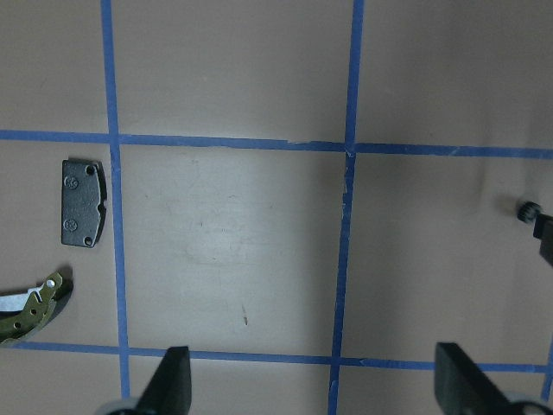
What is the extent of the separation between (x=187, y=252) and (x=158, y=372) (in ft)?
1.02

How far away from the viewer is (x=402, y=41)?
0.38m

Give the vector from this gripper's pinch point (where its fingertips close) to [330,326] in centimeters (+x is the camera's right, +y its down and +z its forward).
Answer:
(4.5, 7.2, 28.3)

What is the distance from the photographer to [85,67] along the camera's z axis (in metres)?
0.39

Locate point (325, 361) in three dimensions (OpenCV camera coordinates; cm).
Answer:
(5.2, 17.2, 45.2)

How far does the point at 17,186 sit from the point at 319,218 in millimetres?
318

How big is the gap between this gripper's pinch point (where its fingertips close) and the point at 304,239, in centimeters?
26.4

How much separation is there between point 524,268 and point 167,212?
38.2 cm

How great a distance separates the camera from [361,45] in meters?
0.38

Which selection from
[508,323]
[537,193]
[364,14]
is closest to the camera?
[364,14]

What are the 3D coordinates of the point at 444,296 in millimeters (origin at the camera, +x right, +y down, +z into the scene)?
(179, 95, 432)

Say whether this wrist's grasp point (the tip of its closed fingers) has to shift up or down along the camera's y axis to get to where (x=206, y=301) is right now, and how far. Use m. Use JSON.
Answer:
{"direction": "down", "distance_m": 0.044}

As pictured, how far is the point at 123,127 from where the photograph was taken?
0.41 metres

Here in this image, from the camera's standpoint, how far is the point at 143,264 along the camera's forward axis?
434 mm

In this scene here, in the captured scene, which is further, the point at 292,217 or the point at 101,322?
the point at 101,322

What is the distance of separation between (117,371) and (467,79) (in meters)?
0.49

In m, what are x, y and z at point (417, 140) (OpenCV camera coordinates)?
(0.138, -0.068, 0.399)

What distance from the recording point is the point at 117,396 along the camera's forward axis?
0.47 metres

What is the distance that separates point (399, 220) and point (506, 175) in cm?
11.4

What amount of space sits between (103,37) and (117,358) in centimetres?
34.5

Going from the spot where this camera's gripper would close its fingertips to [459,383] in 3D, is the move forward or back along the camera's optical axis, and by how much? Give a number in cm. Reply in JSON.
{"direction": "back", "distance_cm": 3.5}

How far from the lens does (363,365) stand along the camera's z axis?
0.45 meters

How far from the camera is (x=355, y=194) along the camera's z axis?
0.41 metres

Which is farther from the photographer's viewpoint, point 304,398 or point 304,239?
point 304,398

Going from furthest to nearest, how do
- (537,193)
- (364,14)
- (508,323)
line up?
(508,323) > (537,193) > (364,14)

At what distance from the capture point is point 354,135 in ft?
1.31

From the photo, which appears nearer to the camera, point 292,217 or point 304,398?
point 292,217
